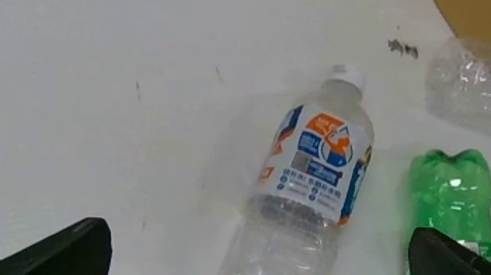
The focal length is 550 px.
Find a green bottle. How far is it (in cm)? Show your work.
Position in the image: (449, 188)
Edge pixels: (410, 206), (490, 206)
Size in pixels = 490 - 410 = 80 px
Real size ~ 5.5 cm
Depth = focal length * real size / size in pixels = 550 * 5.5 / 80 = 37.8 cm
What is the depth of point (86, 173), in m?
0.374
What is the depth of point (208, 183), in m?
0.396
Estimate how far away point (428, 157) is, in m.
0.397
